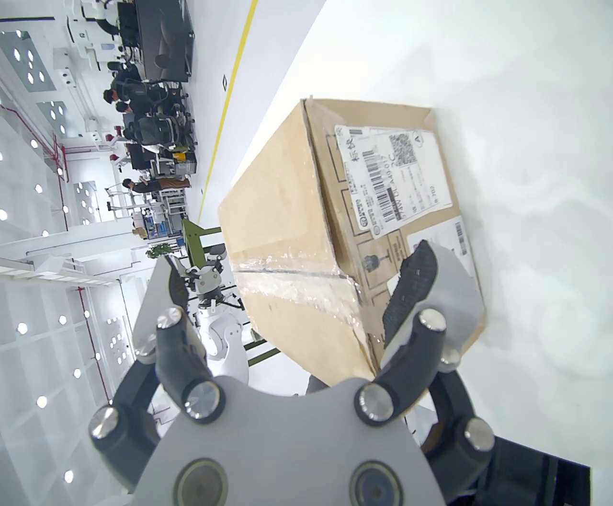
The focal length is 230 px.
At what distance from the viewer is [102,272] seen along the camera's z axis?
570.6 cm

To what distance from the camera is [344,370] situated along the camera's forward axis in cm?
18.7

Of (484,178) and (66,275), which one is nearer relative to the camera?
(484,178)

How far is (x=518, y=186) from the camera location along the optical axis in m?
0.180

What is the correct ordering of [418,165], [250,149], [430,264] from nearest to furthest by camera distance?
[430,264] < [418,165] < [250,149]

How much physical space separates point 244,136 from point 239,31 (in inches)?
32.15

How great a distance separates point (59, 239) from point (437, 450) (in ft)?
22.727

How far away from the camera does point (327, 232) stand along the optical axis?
0.153 metres

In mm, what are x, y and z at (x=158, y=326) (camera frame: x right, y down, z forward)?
(-49, 29, 77)

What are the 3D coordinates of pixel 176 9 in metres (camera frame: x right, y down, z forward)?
(-1.477, -2.799, 2.504)

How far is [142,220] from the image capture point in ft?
16.845

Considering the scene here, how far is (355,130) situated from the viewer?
0.521 feet

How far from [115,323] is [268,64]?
7106mm

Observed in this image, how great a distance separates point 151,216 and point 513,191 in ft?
20.370

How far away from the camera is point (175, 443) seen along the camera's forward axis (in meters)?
0.047

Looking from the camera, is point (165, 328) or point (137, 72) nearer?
point (165, 328)

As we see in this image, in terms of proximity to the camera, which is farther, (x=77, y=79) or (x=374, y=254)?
(x=77, y=79)

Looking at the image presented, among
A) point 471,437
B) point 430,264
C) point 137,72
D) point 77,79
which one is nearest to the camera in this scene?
point 471,437

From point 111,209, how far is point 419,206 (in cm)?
696.0

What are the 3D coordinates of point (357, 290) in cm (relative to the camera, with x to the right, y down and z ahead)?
(3.8, 3.2, 14.9)

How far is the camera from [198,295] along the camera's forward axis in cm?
54.2

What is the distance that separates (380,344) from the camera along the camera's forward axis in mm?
156

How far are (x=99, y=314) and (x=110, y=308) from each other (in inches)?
11.40
